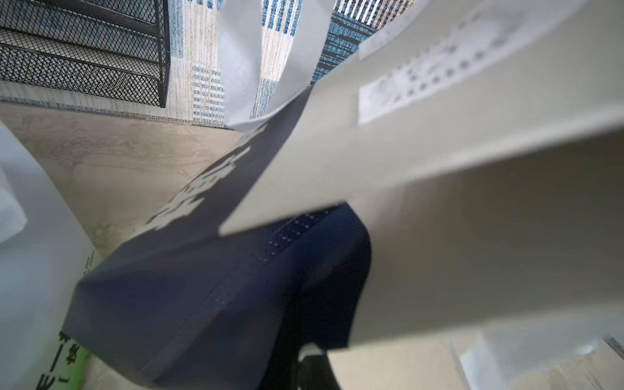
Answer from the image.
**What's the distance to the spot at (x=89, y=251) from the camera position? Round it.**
The spot at (x=89, y=251) sits about 17 centimeters away.

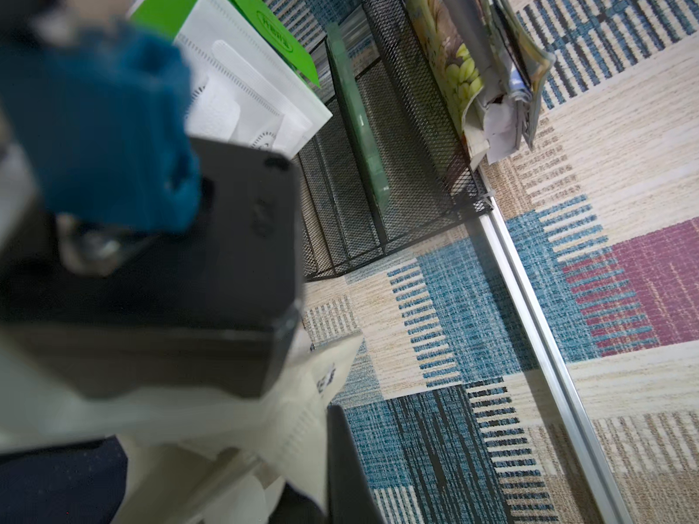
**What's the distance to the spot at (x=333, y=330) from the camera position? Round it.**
The spot at (x=333, y=330) sits about 61 centimeters away.

